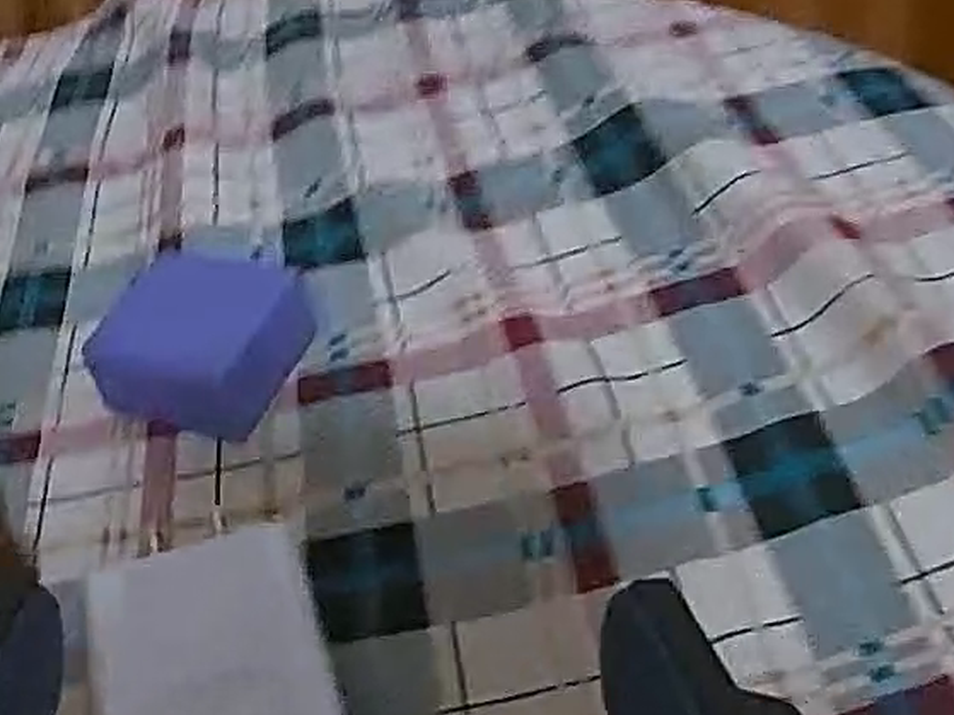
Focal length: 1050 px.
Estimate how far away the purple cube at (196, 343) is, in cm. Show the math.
True size ≈ 4.2 cm
Opposite edges: (147, 421), (249, 262)
Size in pixels = √((249 - 147)² + (421 - 262)²) = 189 px
Distance from the camera = focal length · true size / size in pixels = 1050 · 4.2 / 189 = 23.3 cm
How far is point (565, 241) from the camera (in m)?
0.245
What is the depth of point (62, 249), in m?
0.290
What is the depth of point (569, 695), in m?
0.160
